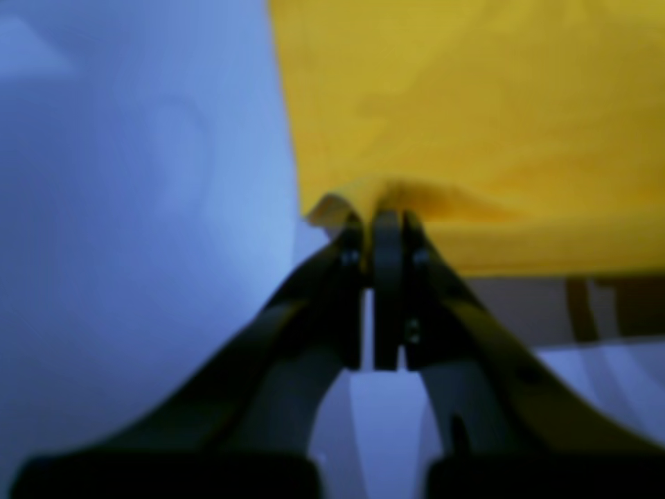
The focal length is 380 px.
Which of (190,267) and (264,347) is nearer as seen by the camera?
(264,347)

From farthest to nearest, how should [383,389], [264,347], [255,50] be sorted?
1. [255,50]
2. [383,389]
3. [264,347]

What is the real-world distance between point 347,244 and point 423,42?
0.579 feet

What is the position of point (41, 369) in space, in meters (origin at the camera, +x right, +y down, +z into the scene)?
(-0.166, 0.070, 0.237)

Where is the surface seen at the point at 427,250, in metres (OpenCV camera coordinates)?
(0.026, 0.000, 0.099)

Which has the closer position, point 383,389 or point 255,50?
point 383,389

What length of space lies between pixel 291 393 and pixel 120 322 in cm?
19.5

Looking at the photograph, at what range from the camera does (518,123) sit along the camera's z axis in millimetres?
198

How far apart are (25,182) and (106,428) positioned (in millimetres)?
176

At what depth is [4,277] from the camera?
26.1cm

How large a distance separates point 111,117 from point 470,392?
29.5 cm

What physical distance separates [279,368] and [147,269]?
0.642 feet

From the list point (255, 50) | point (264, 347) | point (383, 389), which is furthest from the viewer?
point (255, 50)

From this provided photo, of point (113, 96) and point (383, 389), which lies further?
point (113, 96)

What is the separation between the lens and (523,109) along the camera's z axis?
0.199 metres

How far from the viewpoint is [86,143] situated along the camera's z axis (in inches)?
10.80

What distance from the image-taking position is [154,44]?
28.4cm

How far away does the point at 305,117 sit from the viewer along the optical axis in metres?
0.235

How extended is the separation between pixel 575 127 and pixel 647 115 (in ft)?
0.124

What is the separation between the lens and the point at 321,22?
9.92 inches

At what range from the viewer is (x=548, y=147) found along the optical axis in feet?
0.623

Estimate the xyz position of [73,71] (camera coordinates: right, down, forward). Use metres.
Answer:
(-0.186, -0.129, 0.297)

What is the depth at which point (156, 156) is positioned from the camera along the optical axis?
257mm
